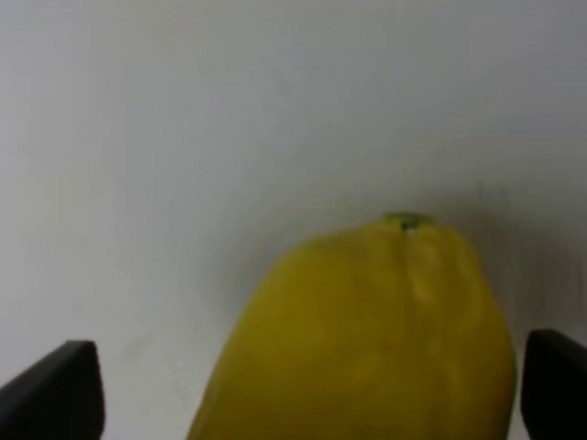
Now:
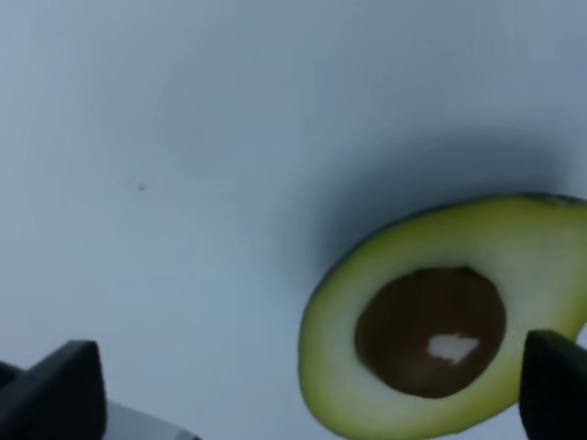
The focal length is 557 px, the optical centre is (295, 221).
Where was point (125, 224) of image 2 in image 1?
out of view
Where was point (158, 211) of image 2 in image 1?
out of view
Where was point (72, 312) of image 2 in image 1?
out of view
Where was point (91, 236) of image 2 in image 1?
out of view
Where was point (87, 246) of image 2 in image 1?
out of view
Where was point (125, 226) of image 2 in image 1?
out of view
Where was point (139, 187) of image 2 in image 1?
out of view
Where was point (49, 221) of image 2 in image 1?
out of view
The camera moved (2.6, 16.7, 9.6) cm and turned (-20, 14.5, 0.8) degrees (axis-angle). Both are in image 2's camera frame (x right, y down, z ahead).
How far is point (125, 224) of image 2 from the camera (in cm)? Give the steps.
Match in image 1: out of view, so can't triangulate
Depth ≈ 18.8 cm
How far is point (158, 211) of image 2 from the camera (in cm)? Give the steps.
Match in image 1: out of view, so can't triangulate
Depth ≈ 18.6 cm
